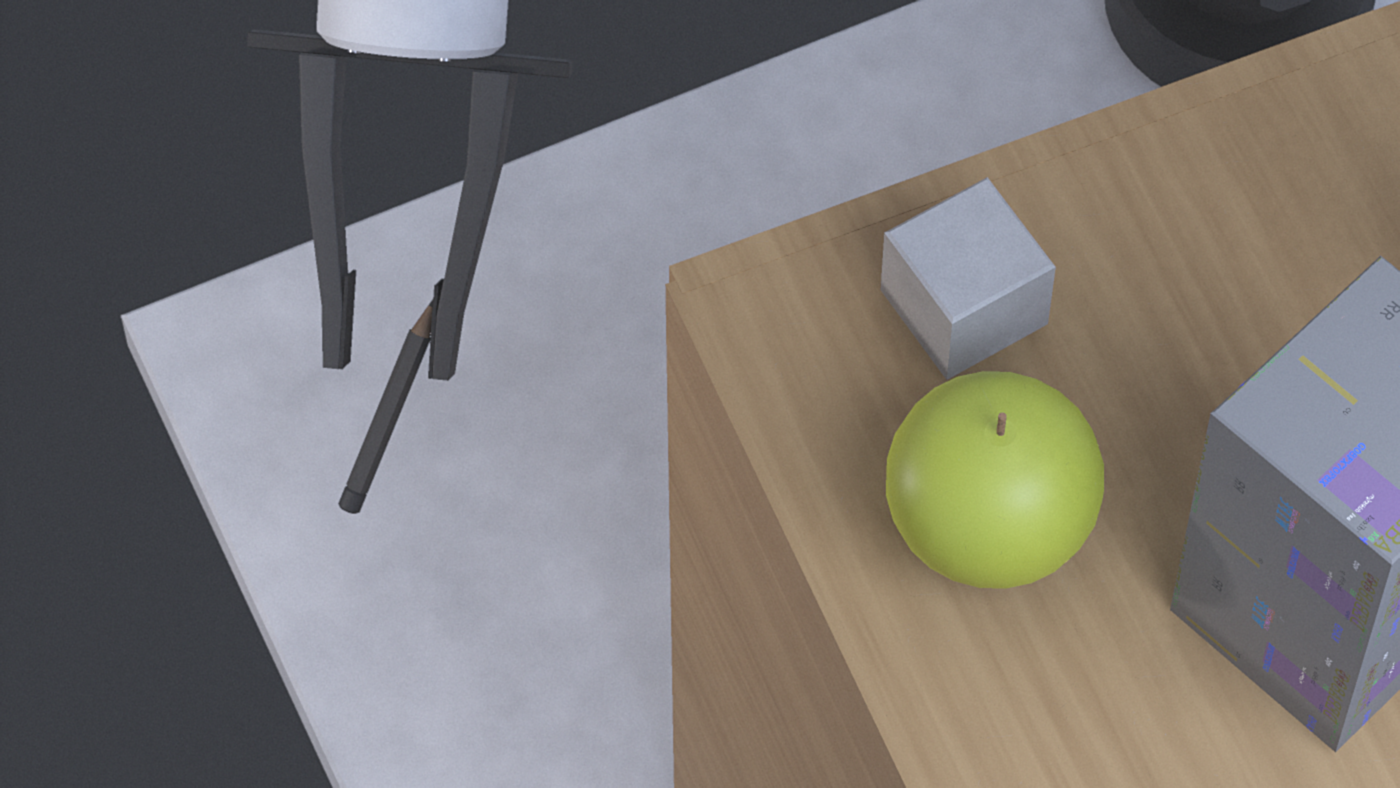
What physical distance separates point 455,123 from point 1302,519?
1556 mm

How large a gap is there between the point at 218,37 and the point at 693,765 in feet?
3.89

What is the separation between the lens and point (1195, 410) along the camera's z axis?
140.5cm

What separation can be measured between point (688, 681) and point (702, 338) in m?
0.27

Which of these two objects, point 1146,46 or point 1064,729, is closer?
point 1064,729

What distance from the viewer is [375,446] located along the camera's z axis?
1701 millimetres

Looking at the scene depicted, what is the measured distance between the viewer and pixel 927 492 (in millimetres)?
1335

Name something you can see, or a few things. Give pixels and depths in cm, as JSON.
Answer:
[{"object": "block", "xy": [967, 278], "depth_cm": 138.3}, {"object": "box", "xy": [1307, 517], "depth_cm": 125.7}]

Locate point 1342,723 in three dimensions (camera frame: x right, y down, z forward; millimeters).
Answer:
(190, 97, 1331)

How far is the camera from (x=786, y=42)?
9.177 ft

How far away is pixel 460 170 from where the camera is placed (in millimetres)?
2753

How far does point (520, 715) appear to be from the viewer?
1.80 meters

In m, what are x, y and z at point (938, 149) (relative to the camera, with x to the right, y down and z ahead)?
(0.102, -0.104, 1.922)

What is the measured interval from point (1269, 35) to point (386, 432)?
447 mm

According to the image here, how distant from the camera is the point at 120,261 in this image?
2723mm

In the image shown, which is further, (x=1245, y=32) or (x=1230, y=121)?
(x=1245, y=32)

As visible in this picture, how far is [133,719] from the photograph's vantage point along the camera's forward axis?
2579 millimetres

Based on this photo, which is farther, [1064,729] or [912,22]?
[912,22]
